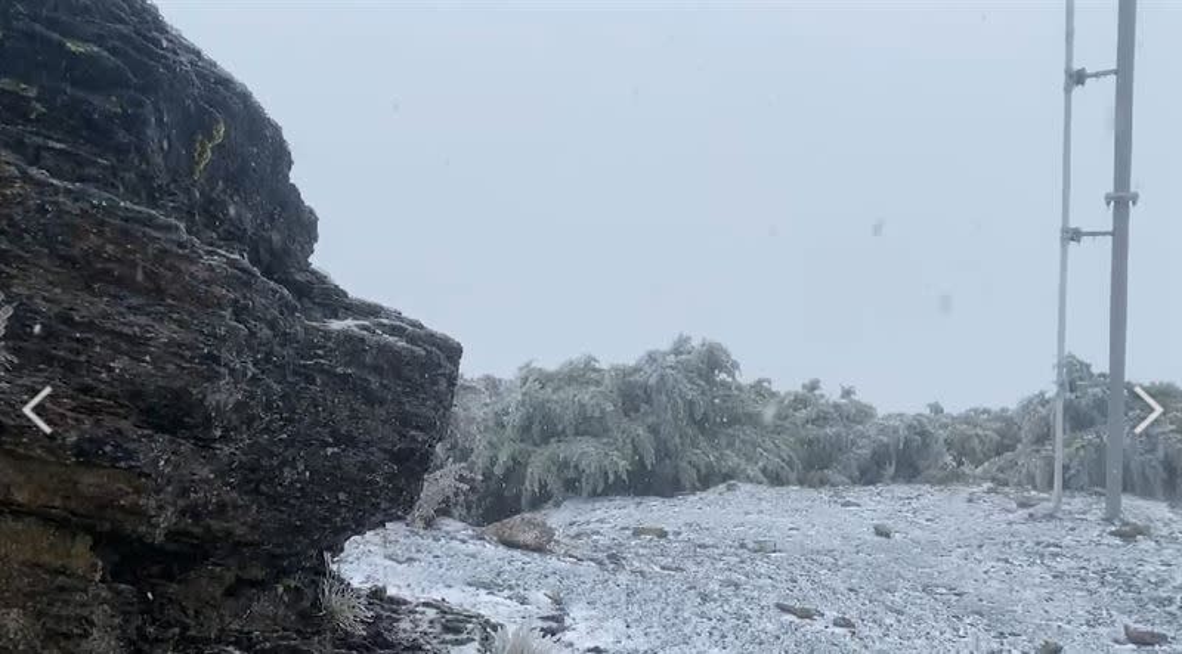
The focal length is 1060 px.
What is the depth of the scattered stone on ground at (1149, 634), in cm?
728.9
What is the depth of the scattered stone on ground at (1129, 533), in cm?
971.1
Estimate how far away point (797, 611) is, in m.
7.461
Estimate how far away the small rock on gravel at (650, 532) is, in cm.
960.9
